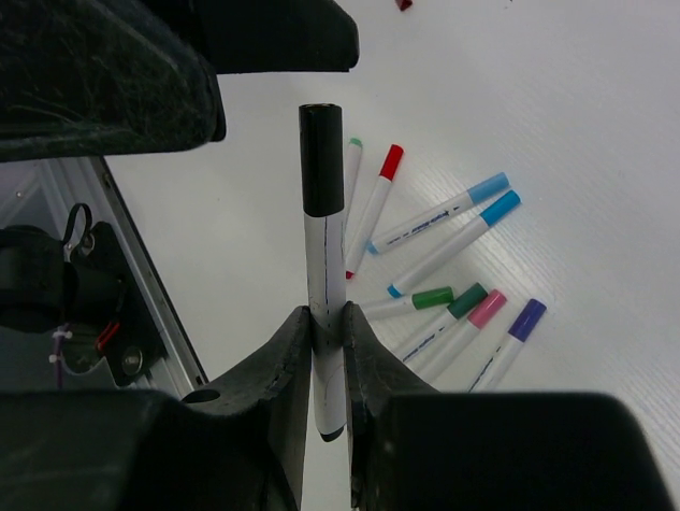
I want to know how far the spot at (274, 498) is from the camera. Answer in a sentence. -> In camera coordinates, the spot at (274, 498) has a depth of 2.8 in.
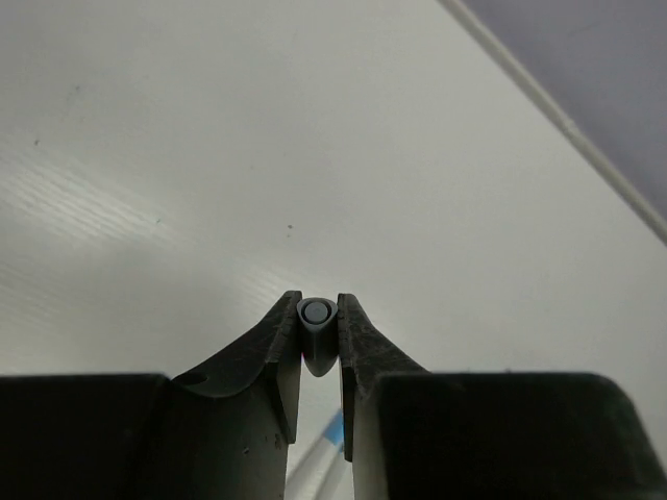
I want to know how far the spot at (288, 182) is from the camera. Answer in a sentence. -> In camera coordinates, the spot at (288, 182) has a depth of 12.9 in.
